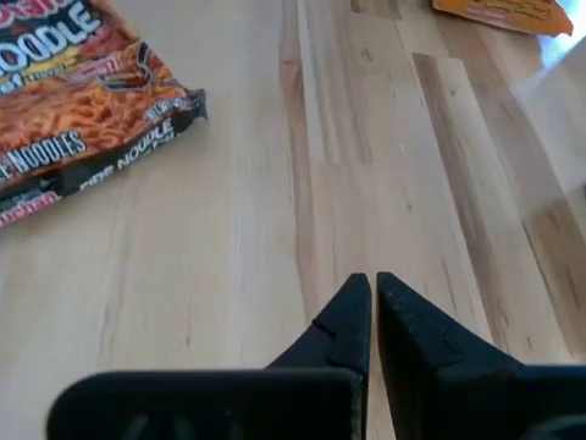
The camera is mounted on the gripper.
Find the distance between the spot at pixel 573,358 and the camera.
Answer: ~193 mm.
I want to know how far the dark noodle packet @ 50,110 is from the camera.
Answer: ~180 mm.
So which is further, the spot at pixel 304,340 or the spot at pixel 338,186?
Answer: The spot at pixel 338,186.
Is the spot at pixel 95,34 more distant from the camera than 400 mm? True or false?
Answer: False.
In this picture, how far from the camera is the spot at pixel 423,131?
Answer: ~259 mm.
